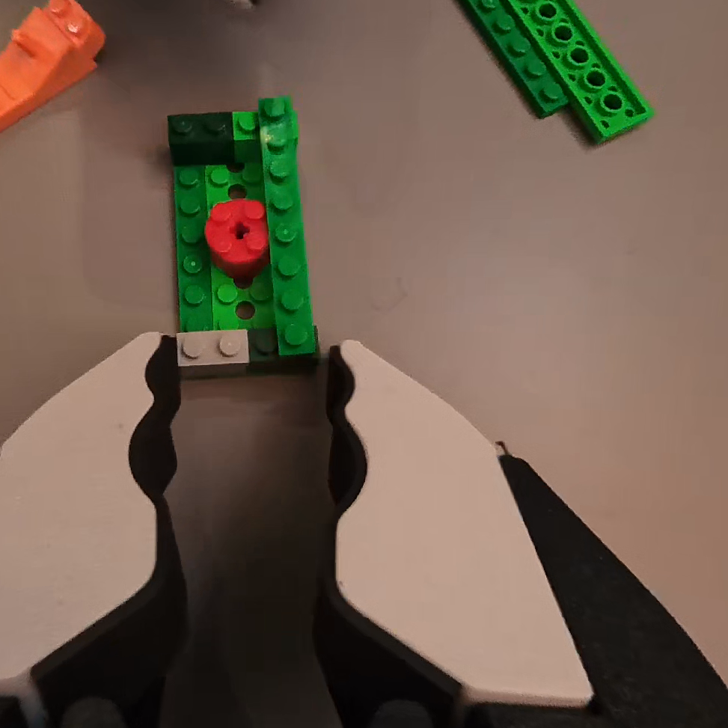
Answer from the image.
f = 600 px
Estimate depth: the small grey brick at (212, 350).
13.1 centimetres.
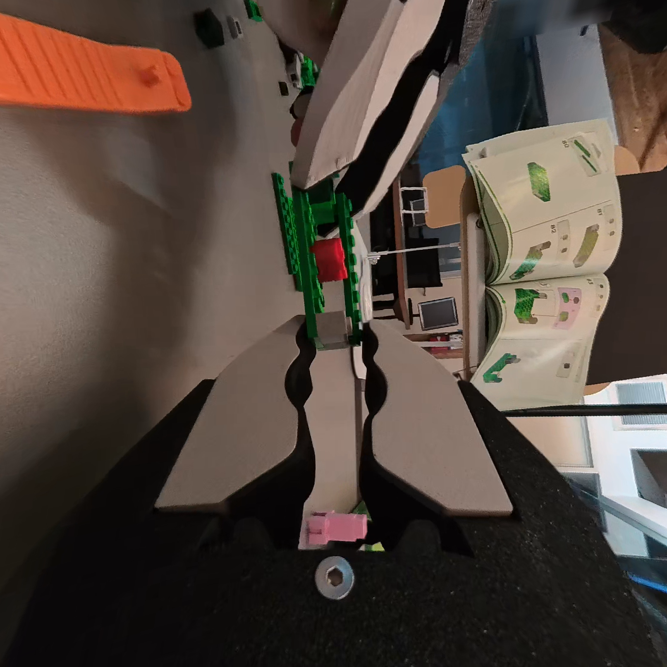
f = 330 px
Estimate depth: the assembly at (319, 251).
12.3 centimetres.
